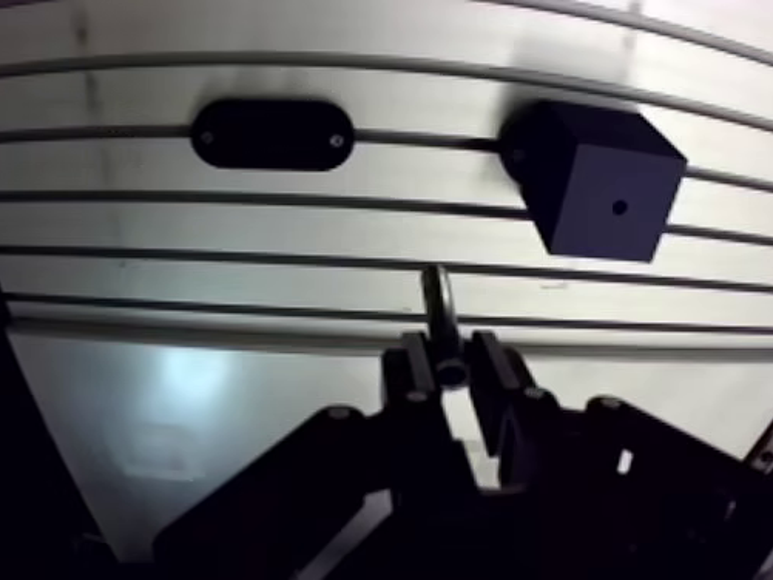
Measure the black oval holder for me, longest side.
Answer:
about 10.5 centimeters
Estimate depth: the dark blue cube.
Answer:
about 30.8 centimeters
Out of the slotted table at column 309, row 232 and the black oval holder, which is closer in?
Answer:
the black oval holder
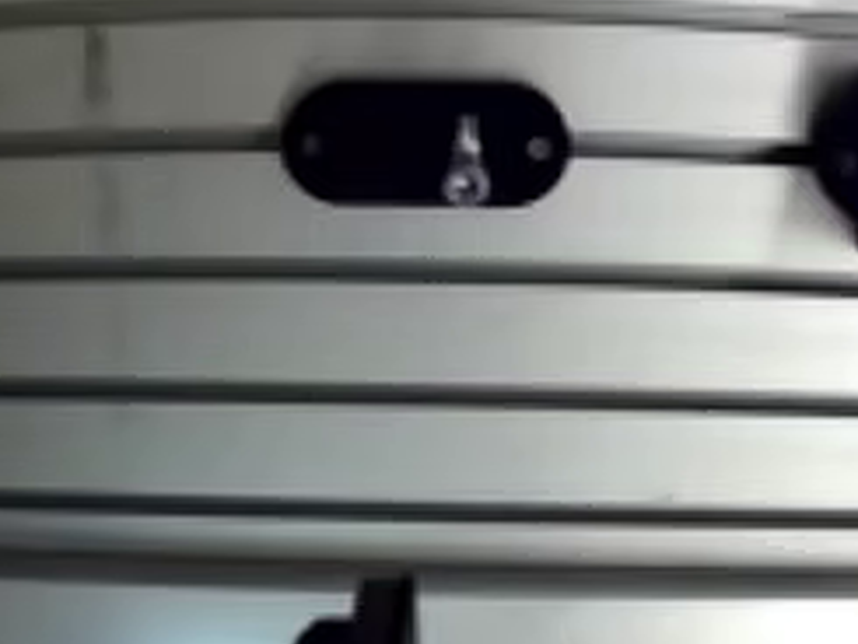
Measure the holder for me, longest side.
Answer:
about 10.7 centimeters
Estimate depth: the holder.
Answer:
about 47.1 centimeters
